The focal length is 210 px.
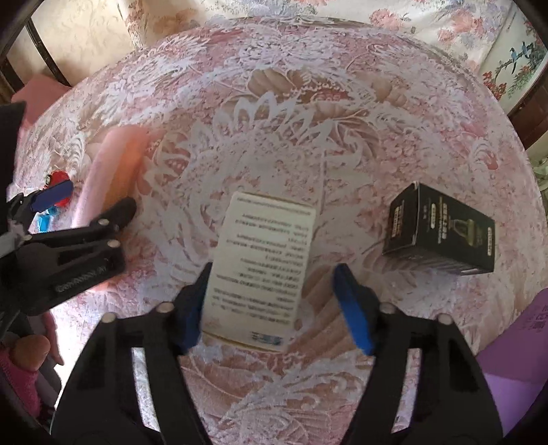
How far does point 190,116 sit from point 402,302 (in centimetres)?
22.4

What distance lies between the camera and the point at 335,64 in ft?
0.62

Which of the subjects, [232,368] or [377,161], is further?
[377,161]

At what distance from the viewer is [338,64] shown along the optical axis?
0.617 ft

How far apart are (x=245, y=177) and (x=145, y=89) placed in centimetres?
19.8

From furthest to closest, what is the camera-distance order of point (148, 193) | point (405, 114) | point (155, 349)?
point (405, 114)
point (148, 193)
point (155, 349)

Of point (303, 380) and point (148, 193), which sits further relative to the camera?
point (148, 193)

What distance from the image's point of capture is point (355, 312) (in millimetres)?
80

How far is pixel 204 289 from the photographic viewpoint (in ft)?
0.28

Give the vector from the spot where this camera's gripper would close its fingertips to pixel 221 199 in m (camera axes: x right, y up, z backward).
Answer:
(-0.038, 0.046, -0.009)

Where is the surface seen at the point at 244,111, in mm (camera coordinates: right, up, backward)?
(-28, 87, -164)

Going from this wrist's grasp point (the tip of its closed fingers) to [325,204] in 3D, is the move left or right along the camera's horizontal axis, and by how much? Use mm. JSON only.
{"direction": "right", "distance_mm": 30}

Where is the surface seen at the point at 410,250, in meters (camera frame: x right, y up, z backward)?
(0.072, -0.019, -0.097)

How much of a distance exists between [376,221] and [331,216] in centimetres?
3.3

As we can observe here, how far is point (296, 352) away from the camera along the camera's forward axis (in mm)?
107

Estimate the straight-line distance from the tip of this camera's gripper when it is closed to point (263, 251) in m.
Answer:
0.05

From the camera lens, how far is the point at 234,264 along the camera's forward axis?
0.08 meters

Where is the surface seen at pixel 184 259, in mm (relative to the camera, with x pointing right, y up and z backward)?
(-60, -30, -126)

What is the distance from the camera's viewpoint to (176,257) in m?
0.13

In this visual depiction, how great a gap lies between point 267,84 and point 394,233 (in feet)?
0.56

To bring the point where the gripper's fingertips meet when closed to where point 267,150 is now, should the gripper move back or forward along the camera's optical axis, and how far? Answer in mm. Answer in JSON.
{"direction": "forward", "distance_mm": 21}

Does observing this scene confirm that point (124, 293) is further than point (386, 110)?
No

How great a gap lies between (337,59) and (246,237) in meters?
0.23

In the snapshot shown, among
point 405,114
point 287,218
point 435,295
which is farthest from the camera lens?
point 405,114

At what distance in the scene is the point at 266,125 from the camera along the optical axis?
0.518ft

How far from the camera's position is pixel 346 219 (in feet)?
0.43

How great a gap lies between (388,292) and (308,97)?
0.557 feet
